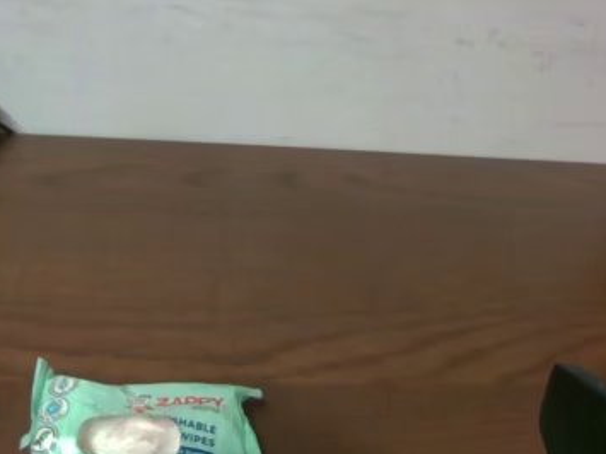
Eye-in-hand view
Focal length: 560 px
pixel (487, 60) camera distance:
0.592 m
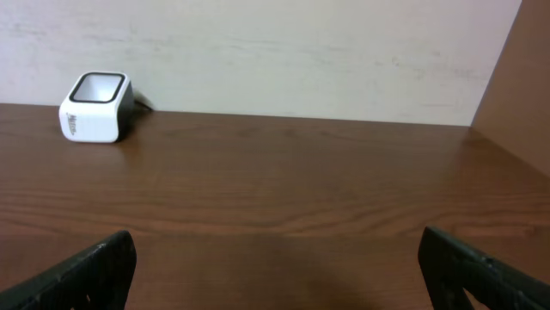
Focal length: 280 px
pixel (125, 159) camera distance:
0.426 m
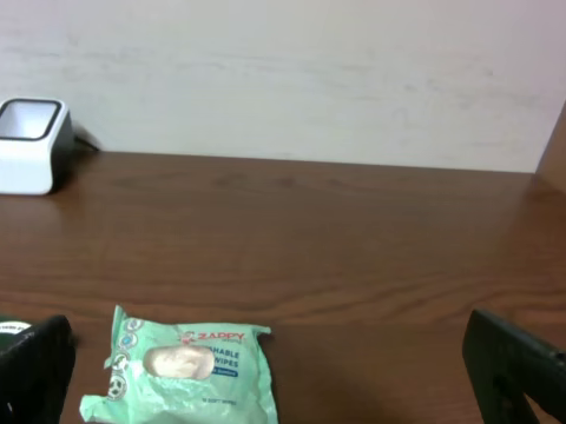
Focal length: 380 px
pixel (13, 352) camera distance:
0.070 m
